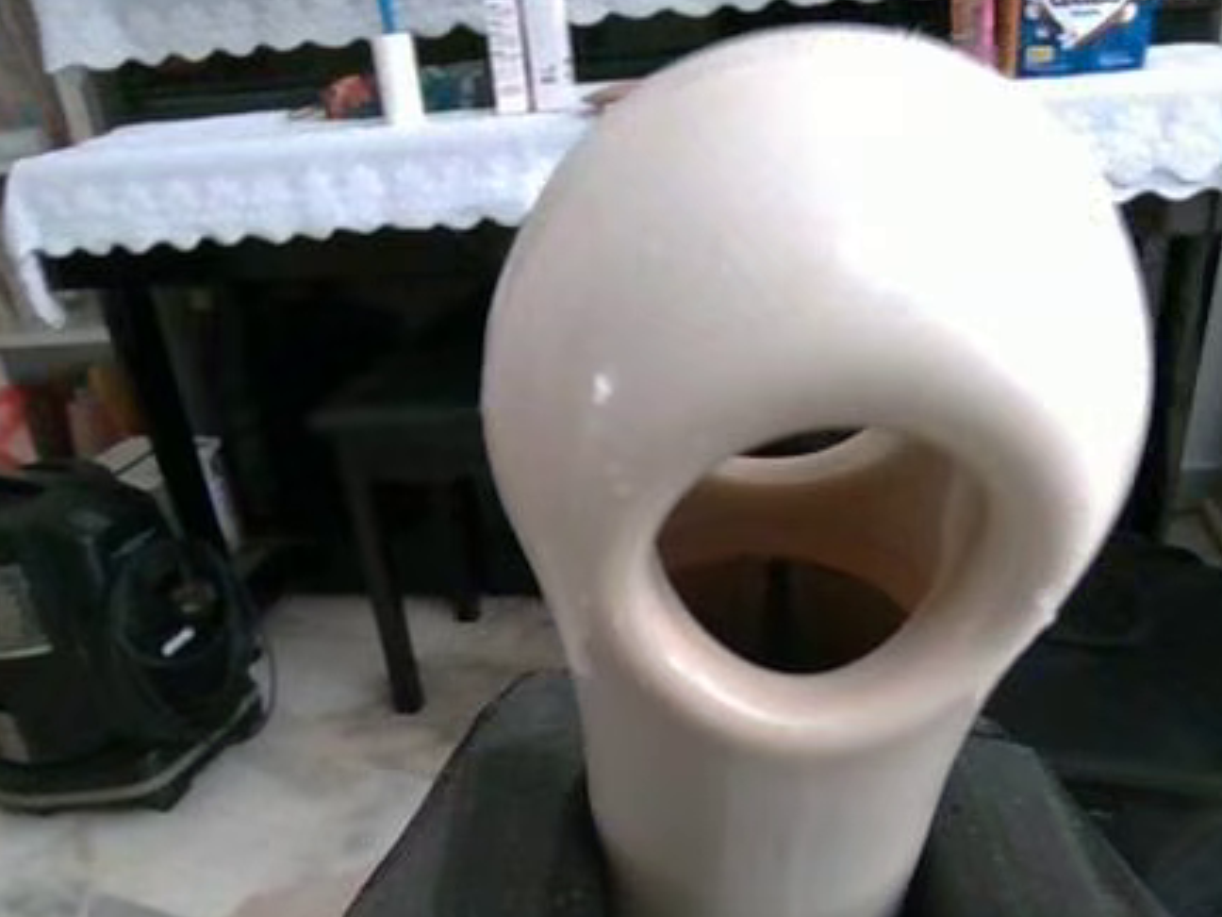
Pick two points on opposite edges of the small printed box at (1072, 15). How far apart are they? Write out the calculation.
Real size ≈ 12.6 cm
Edges: (1019, 15), (1152, 15)
Apparent size = 1152 − 1019 = 133 px
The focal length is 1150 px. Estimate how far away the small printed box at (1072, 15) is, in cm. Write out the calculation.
Depth = focal length × real size ÷ apparent size = 1150 × 12.6 ÷ 133 = 108.9 cm
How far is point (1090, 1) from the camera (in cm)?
110.7
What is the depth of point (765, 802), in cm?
6.0
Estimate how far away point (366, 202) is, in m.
1.25
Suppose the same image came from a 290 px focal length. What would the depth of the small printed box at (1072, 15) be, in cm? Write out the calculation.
Depth = focal length × real size ÷ apparent size = 290 × 12.6 ÷ 133 = 27.5 cm
